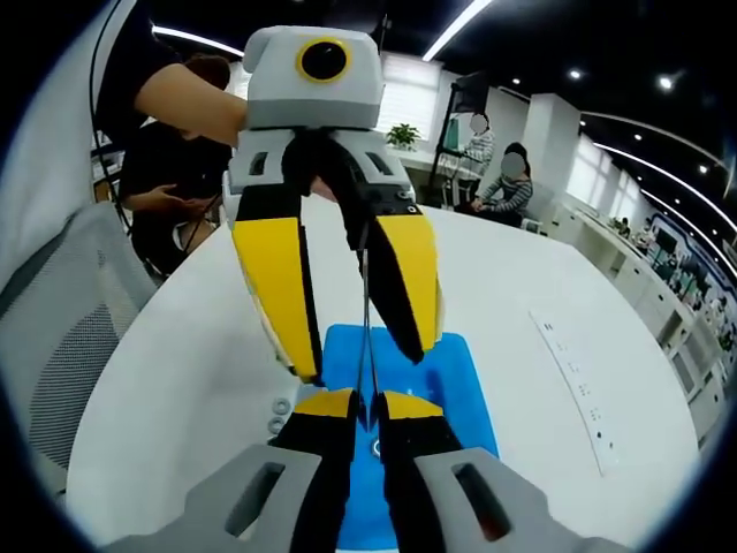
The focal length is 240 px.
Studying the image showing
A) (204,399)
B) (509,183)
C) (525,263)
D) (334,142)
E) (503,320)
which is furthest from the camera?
(509,183)

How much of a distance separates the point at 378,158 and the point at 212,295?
0.269 m

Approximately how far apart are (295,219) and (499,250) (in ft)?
1.847

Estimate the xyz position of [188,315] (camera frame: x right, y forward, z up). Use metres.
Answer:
(-0.217, 0.230, -0.040)

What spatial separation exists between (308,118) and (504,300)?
0.375 m

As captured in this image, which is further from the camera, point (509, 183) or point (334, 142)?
point (509, 183)

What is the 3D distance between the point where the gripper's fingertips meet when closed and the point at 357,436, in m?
0.074

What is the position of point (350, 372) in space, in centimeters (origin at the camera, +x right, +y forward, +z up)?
(-1.7, 20.9, -8.3)

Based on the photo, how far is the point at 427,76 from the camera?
2.984 metres

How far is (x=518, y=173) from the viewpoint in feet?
5.313

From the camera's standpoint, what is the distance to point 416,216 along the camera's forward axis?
0.090 meters

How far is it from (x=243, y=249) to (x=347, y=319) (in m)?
0.215

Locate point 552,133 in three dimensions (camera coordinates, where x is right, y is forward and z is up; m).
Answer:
(2.825, 2.429, 2.296)

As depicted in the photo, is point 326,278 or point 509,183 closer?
point 326,278

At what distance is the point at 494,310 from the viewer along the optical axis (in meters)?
0.328

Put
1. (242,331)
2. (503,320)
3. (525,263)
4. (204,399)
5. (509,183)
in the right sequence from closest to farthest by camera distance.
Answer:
(204,399), (242,331), (503,320), (525,263), (509,183)

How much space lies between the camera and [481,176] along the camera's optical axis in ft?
6.588

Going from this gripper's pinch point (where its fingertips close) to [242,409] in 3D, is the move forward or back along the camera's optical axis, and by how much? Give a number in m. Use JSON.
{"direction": "forward", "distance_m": 0.039}

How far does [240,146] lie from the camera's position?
3.66 inches

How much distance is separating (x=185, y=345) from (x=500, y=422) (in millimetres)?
330

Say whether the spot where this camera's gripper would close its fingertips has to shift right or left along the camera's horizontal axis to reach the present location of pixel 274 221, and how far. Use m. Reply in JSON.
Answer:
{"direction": "left", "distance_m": 0.034}

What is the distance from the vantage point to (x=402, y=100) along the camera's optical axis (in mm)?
3273

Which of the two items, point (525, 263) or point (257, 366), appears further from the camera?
point (525, 263)

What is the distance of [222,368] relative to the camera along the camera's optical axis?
0.191 meters

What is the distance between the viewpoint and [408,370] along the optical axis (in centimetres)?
22.2

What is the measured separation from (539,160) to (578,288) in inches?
143.36

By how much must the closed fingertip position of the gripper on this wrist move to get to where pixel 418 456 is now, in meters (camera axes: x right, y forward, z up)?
(0.010, -0.069, 0.010)
